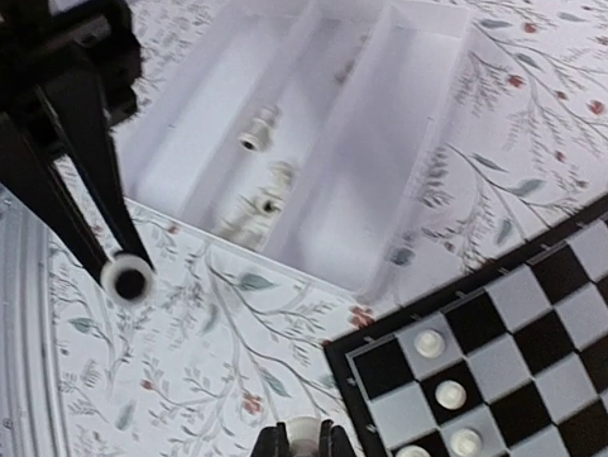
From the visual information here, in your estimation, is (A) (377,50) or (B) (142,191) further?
(B) (142,191)

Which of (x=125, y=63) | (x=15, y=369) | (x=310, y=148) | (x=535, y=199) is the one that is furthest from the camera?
(x=15, y=369)

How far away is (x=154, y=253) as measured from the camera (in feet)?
1.17

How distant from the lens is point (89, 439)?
0.30 metres

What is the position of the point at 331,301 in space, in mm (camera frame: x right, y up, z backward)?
(19, -50, -294)

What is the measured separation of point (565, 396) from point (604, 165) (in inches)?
6.83

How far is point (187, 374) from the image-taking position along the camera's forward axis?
30.2 centimetres

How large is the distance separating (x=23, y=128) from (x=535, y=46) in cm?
39.0

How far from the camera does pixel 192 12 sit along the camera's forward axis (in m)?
0.50

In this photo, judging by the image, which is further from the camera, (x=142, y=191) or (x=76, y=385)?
(x=142, y=191)

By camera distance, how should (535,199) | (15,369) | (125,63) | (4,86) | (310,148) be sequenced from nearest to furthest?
(4,86)
(125,63)
(535,199)
(310,148)
(15,369)

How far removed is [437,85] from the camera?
1.104 ft

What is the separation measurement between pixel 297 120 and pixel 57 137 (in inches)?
9.49

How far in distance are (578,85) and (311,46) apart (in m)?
0.25

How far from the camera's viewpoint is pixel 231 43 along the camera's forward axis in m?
0.44

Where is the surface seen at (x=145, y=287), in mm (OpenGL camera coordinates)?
(-53, -20, -137)

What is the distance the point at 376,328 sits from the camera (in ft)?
0.86

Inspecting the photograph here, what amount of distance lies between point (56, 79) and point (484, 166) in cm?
28.0

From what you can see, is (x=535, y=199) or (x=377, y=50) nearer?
(x=535, y=199)

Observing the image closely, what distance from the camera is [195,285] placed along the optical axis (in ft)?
1.09

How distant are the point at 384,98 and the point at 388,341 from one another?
7.92 inches

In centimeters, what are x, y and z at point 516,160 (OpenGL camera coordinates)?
(15.9, 5.0, -29.3)

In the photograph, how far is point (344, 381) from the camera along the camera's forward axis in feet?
0.83
